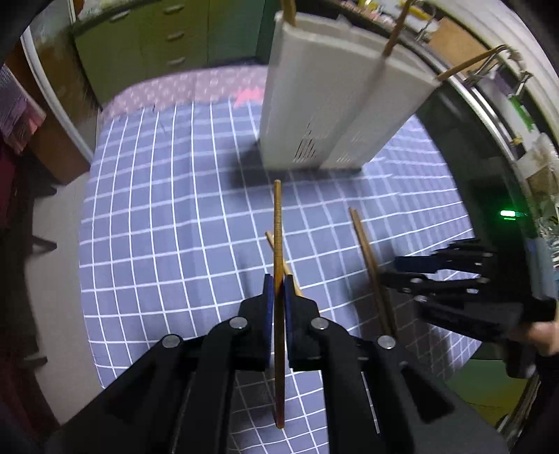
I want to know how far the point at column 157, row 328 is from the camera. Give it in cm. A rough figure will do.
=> About 16 cm from the camera.
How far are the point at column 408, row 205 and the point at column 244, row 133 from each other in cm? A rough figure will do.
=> About 24 cm, straight-line.
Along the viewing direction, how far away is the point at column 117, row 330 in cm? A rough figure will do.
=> That's 15 cm.
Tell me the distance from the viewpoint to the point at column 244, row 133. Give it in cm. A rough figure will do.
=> 25 cm.
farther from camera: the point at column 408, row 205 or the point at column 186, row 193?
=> The point at column 408, row 205 sits farther back.
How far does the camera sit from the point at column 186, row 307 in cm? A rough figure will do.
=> Maybe 17 cm.
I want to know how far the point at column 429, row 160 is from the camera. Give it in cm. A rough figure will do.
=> Estimated at 31 cm.
